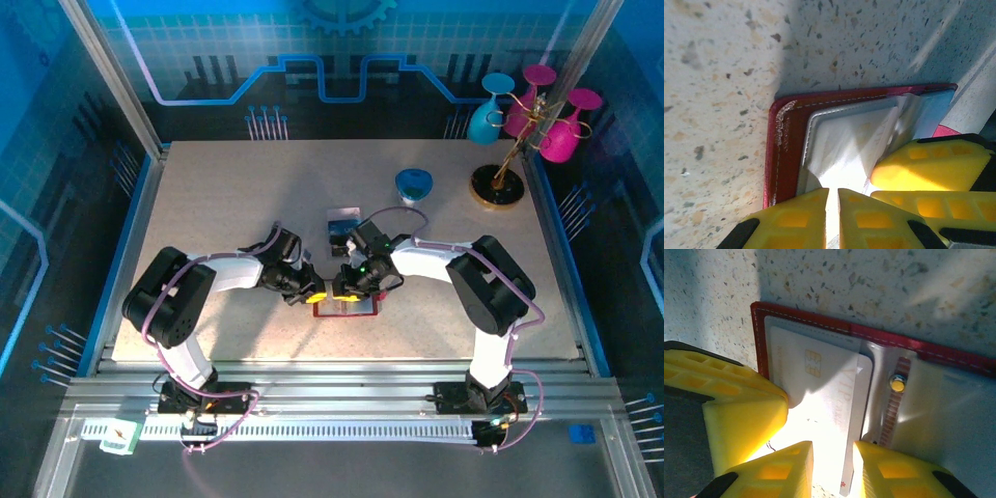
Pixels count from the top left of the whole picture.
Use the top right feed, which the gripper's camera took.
Sideways, where's the red holder at (786, 149) compared to the fingertips (cm)? Answer: 1.6 centimetres left
What depth does the camera see the red holder at (786, 149) at (cm)? Answer: 6.8 centimetres
